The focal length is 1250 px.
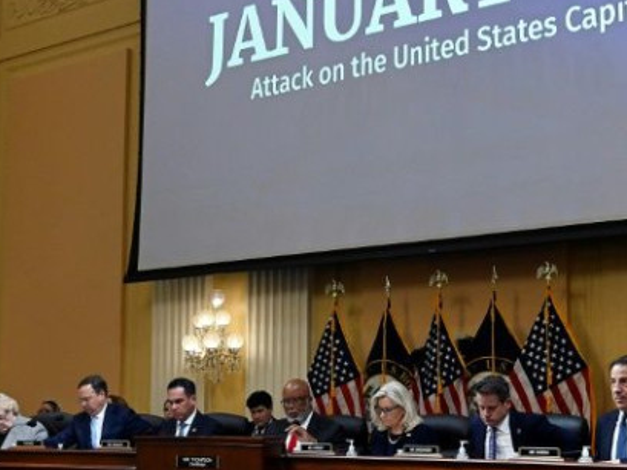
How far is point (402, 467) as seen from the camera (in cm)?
447

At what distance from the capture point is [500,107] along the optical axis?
7406 millimetres

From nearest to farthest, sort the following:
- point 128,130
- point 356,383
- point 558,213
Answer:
point 558,213, point 356,383, point 128,130

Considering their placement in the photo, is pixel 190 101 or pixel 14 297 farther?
pixel 14 297

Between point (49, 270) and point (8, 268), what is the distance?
555 mm

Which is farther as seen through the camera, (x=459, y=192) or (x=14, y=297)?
(x=14, y=297)

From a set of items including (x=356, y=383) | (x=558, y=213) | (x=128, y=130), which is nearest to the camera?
(x=558, y=213)

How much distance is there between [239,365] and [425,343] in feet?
5.78

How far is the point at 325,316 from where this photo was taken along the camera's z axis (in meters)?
8.96

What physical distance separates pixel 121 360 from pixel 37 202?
178 cm

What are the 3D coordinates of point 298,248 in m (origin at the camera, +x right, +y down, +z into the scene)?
(-0.10, 0.09, 8.38)

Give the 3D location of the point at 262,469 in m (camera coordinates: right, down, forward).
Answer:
(-0.19, 0.89, 4.73)

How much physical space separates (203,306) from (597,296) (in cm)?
330

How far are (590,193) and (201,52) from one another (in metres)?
3.42

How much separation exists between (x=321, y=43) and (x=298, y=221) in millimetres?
1198

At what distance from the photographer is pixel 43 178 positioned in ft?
36.3

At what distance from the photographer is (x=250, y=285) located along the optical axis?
30.8 feet

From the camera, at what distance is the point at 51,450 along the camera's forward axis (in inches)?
220

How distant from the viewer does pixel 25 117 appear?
11.4m

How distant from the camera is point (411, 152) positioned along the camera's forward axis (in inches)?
306

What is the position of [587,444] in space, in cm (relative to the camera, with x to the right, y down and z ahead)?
(139, 107, 630)

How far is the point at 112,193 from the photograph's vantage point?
10.5m

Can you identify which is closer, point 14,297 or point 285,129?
point 285,129
